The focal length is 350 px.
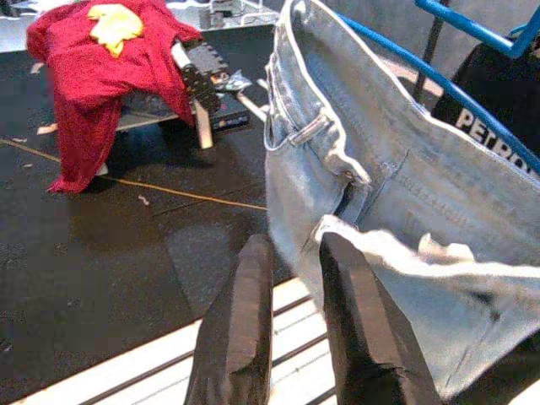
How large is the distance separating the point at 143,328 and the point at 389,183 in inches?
33.99

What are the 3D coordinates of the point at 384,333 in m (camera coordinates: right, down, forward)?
(0.021, 0.024, 0.063)

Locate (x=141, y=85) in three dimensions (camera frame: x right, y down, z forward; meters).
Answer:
(-0.419, -0.373, 1.092)

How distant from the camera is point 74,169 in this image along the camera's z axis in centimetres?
122.4

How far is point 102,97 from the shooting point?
104.9cm

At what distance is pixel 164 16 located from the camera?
4.363 feet

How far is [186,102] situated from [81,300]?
0.693 metres

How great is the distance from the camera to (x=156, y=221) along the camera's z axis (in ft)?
3.876

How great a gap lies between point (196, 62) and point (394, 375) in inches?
52.22

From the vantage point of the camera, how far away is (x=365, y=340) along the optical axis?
2.46 inches

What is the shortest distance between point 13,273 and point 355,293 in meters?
1.222

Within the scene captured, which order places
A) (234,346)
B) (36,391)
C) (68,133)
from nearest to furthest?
(234,346) → (36,391) → (68,133)

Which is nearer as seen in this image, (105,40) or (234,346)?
(234,346)

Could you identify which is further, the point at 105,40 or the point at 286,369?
the point at 105,40

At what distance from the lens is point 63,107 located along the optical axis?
1.067 meters

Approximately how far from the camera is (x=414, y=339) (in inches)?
2.56

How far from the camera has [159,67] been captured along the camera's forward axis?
1113 mm

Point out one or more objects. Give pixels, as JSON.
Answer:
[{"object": "denim", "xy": [380, 169]}]
